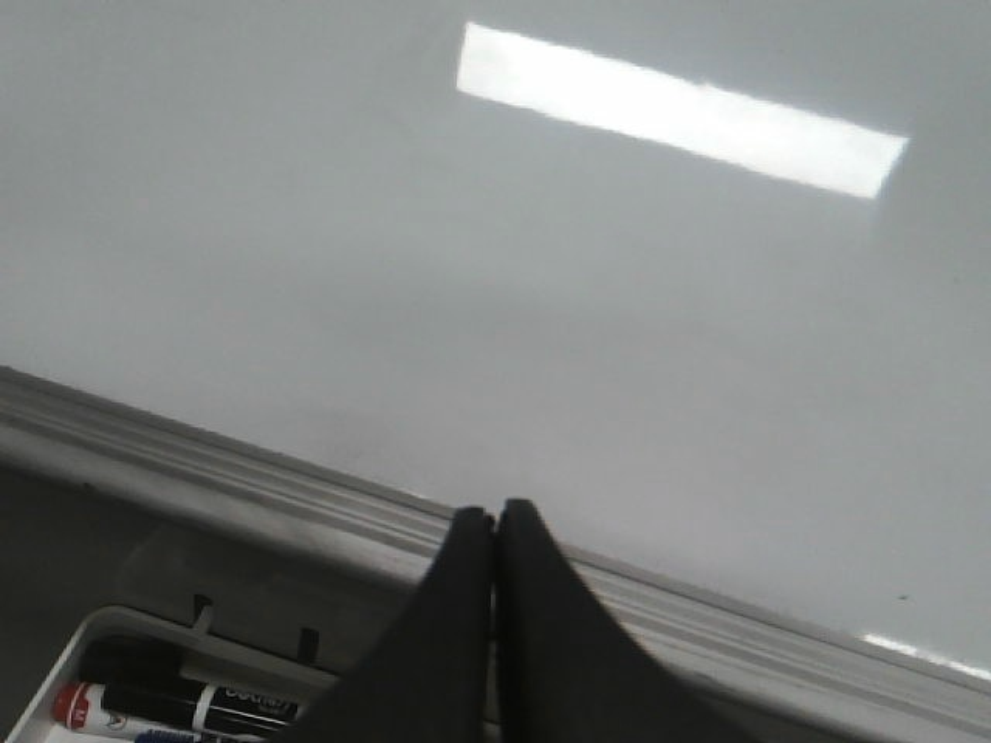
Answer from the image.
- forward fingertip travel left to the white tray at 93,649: 12 cm
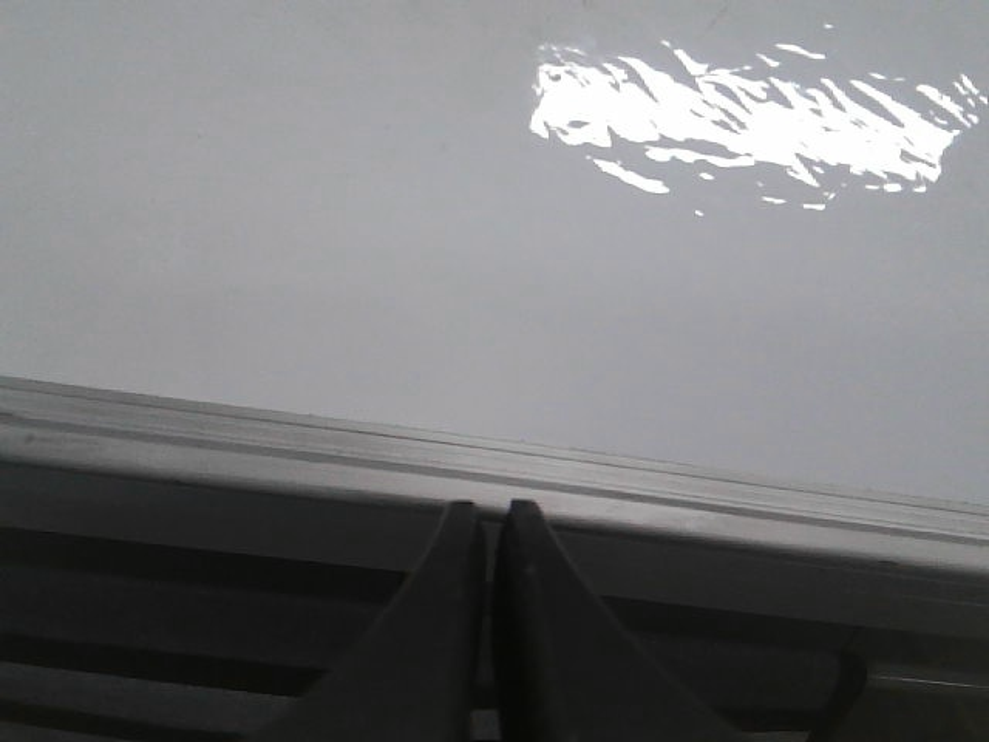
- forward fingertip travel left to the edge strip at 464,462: 8 cm
